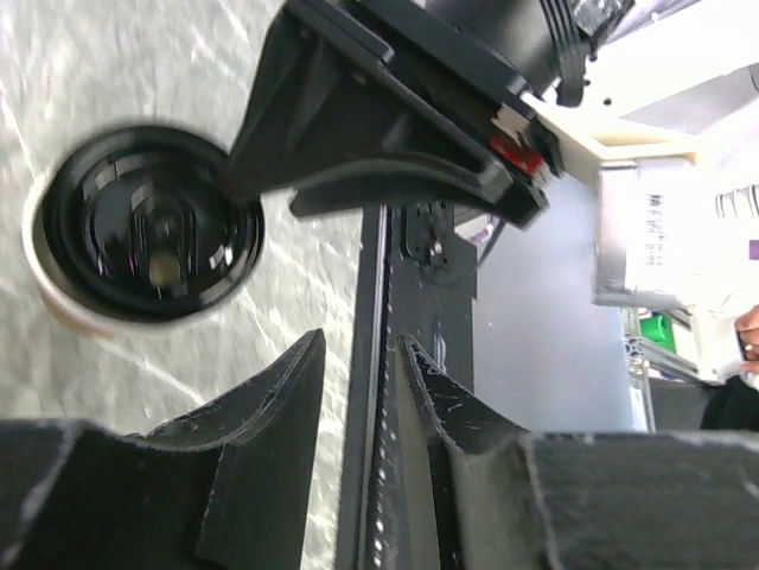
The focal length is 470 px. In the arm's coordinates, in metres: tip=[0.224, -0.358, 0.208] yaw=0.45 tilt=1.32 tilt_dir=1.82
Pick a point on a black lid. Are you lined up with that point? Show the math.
Black lid: at (144, 232)
Going straight down, the gripper lands at: (178, 401)
Gap right in the image: about -0.053 m
Gap up in the image: about 0.062 m
Image right, in the arm's axes = (cos(yaw), sin(yaw)) = (cos(0.45), sin(0.45)) = (0.900, 0.435)
Image up, in the arm's axes = (-sin(yaw), cos(yaw)) = (-0.435, 0.900)
Move = gap right * image right + gap up * image up = -0.053 * (0.900, 0.435) + 0.062 * (-0.435, 0.900) = (-0.075, 0.033) m
Target = tip + move = (0.224, -0.358) + (-0.075, 0.033) = (0.149, -0.325) m
Length of the move = sqrt((-0.075)^2 + 0.033^2) = 0.082 m
Lined up (within 0.02 m)? 0.082 >= 0.02, so no
